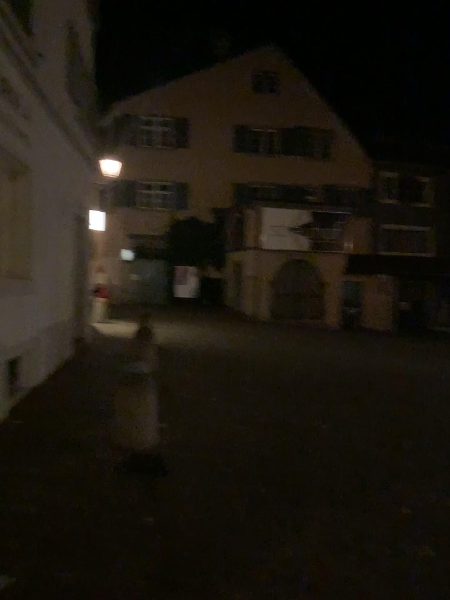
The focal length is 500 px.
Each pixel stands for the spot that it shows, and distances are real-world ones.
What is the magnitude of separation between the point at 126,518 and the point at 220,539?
0.60m

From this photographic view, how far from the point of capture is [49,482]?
11.5 ft

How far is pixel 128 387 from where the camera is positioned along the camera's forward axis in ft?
14.4

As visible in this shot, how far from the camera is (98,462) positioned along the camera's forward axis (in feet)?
12.9

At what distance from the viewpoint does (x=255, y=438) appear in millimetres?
4754

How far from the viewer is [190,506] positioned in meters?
3.35

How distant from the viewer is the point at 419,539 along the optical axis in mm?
3213

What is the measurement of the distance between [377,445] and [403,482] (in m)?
0.78

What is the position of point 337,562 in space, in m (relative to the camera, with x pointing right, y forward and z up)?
(0.65, 2.87, -1.54)

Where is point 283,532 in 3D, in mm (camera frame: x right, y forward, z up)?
(375, 3141, -1502)

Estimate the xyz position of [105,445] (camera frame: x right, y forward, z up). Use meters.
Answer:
(-1.02, 4.30, -1.31)

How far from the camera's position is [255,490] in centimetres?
370

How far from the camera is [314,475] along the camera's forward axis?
405 centimetres

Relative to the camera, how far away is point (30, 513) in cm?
307
